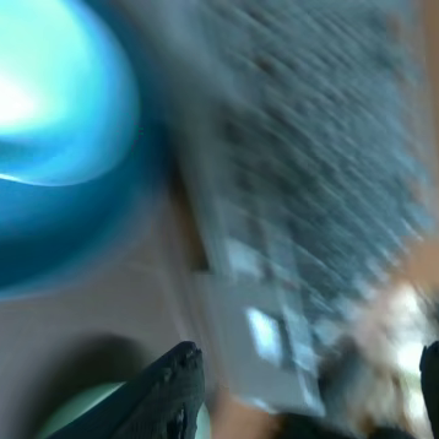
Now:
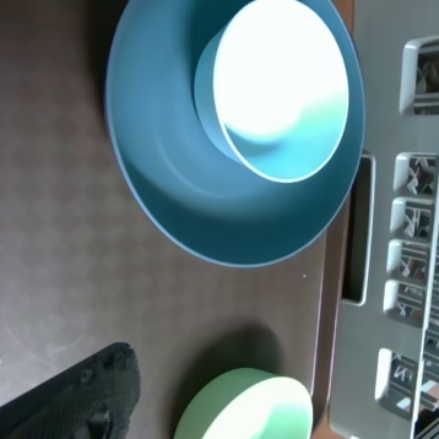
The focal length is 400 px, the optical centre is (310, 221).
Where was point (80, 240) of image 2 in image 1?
out of view
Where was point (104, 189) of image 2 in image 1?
out of view
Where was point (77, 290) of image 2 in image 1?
out of view
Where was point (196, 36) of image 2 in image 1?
out of view
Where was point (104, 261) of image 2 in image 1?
out of view
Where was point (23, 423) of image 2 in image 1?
on the gripper
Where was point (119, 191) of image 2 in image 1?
out of view
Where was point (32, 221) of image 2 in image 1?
out of view
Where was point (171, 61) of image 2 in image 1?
out of view
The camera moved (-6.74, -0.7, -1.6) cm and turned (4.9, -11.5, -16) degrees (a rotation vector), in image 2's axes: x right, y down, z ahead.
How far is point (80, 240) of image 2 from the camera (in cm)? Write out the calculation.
Match in image 1: out of view, so can't triangulate
Depth by eye ≈ 24.0 cm
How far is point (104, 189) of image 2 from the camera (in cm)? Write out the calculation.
Match in image 1: out of view, so can't triangulate
Depth by eye ≈ 24.5 cm
